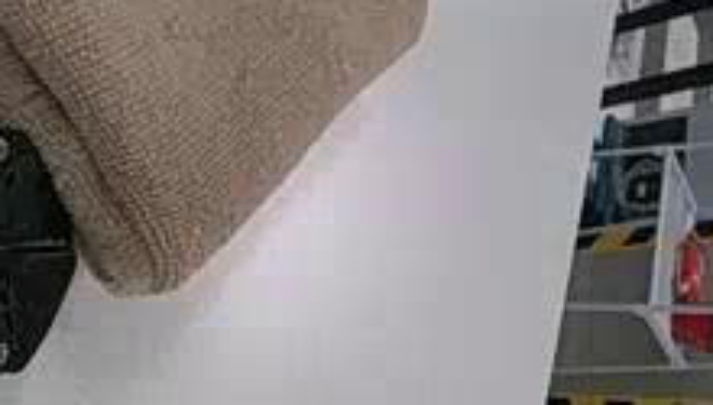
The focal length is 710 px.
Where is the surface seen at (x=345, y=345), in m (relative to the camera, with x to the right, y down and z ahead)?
(-0.005, 0.062, 0.304)

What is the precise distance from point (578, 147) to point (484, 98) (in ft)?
0.479

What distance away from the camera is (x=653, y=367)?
1997 millimetres

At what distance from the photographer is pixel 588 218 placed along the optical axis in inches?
100.32

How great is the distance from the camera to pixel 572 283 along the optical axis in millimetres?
2373

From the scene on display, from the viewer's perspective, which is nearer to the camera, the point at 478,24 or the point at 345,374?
the point at 345,374

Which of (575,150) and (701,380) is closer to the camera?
(575,150)

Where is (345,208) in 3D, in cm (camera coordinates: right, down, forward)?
(-0.6, 0.3, 31.7)

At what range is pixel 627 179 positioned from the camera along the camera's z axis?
2.514 m

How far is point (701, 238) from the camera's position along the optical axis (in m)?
2.250

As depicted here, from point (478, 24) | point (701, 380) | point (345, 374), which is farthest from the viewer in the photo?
point (701, 380)

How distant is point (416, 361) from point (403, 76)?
145mm

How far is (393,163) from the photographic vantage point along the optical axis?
35.3 cm

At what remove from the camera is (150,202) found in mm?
205

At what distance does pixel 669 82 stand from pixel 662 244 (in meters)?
0.476

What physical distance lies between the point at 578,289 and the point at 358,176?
2162mm

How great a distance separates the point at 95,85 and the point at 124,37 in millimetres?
18

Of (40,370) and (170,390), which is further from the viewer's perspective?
(170,390)

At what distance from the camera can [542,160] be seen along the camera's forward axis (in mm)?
494

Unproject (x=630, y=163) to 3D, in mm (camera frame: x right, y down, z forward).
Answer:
(941, -130, 2515)

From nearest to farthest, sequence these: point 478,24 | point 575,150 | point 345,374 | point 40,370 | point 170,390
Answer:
point 40,370 → point 170,390 → point 345,374 → point 478,24 → point 575,150

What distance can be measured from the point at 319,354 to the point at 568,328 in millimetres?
2097

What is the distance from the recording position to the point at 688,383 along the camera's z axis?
1.958 metres
